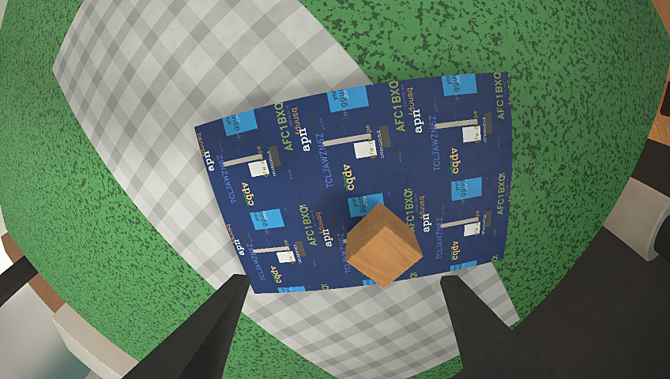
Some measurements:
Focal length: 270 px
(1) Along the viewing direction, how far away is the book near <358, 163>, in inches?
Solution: Depth: 6.0 inches.
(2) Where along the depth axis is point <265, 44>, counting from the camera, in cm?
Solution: Looks like 14.4 centimetres.
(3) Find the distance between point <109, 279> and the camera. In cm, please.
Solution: Depth: 24.0 centimetres.
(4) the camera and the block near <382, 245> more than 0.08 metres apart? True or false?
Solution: True.
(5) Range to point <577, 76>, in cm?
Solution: Depth: 13.1 centimetres.
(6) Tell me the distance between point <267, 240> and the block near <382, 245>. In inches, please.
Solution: It's about 3.2 inches.
